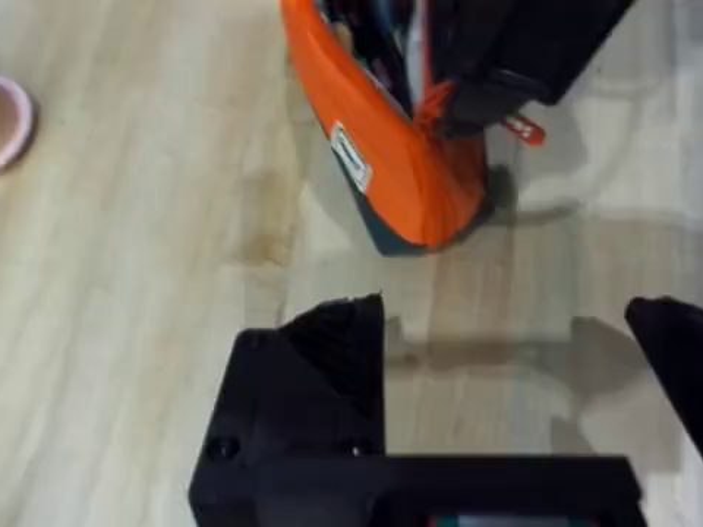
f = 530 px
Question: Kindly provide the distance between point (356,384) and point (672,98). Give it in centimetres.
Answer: Roughly 29.9cm in a straight line.

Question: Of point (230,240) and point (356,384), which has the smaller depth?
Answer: Point (356,384) is nearer.

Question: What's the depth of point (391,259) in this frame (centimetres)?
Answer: 32.8cm or so.

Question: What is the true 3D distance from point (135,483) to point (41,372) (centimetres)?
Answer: Estimated: 9.8cm.

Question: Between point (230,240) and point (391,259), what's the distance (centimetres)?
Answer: approx 10.7cm

